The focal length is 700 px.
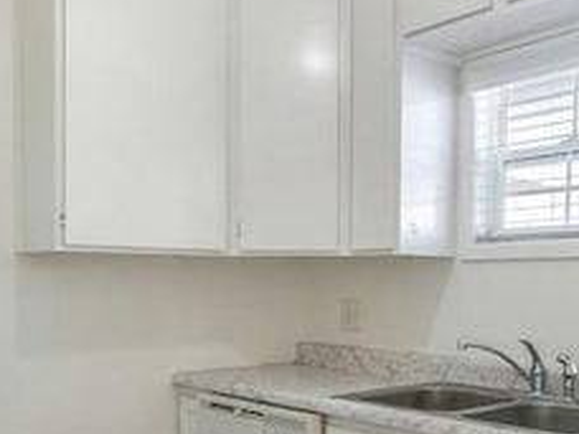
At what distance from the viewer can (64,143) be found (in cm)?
227

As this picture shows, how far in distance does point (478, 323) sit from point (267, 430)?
0.82 meters

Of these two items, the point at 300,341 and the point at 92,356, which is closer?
the point at 92,356

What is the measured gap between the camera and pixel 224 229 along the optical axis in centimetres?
258

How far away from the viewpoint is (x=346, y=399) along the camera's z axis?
2058 millimetres

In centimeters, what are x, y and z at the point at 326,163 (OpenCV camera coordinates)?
(14, -18, 255)

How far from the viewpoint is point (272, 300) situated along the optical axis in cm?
303

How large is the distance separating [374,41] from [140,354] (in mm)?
1417

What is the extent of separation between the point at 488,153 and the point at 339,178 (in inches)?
21.4

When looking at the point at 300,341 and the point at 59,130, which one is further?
the point at 300,341

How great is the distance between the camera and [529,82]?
7.98 feet

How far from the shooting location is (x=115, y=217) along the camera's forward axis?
7.67 feet

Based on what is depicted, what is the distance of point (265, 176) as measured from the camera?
8.46 feet

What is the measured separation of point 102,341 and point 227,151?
2.73 ft

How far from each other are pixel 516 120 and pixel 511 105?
59mm

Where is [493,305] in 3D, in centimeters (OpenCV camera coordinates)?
(71, 31, 238)

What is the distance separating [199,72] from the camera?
258 centimetres

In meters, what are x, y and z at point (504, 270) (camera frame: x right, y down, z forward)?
(0.74, 0.19, 2.38)

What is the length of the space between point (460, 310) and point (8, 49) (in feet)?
5.87

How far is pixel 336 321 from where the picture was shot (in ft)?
9.72

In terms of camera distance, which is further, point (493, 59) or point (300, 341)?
point (300, 341)
